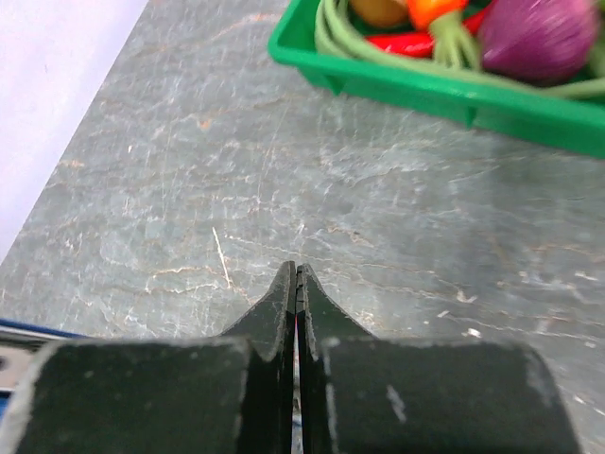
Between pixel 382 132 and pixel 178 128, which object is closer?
pixel 382 132

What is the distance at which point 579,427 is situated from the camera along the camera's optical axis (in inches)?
8.37

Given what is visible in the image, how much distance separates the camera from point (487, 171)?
0.28 meters

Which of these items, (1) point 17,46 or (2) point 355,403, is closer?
(2) point 355,403

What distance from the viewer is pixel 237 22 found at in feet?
1.53

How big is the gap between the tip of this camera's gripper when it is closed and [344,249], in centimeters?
16.5

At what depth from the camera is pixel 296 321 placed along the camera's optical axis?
0.307 ft

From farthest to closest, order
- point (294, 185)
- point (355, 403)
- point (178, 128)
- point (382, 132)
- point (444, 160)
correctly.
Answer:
point (178, 128)
point (294, 185)
point (382, 132)
point (444, 160)
point (355, 403)

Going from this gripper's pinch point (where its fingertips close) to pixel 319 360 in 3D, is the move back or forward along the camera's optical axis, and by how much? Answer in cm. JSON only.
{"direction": "back", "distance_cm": 10.8}

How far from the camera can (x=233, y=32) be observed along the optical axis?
0.46 m

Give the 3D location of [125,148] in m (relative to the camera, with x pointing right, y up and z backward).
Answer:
(-0.235, 0.106, -0.492)

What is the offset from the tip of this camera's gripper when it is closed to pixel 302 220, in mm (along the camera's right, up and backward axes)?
(4, 24, -187)

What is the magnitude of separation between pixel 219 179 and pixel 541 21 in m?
0.30

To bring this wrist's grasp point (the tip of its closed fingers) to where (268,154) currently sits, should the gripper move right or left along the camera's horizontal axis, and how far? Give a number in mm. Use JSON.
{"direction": "left", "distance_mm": 30}

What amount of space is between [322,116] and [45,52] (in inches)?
18.45

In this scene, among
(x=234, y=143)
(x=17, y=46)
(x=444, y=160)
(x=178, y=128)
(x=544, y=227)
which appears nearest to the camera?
(x=544, y=227)

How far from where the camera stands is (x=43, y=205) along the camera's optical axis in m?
0.54

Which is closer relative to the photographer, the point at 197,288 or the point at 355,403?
the point at 355,403

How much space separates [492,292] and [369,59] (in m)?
0.20

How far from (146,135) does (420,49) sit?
348 mm

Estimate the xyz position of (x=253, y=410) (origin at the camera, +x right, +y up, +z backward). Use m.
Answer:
(-0.005, -0.020, -0.040)

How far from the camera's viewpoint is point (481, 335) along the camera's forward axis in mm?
247

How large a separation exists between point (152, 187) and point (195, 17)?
0.840ft

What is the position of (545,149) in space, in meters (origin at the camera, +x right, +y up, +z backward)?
(0.176, 0.056, -0.264)

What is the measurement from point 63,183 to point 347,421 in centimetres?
61.9

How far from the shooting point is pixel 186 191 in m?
0.41

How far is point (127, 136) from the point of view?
1.634 feet
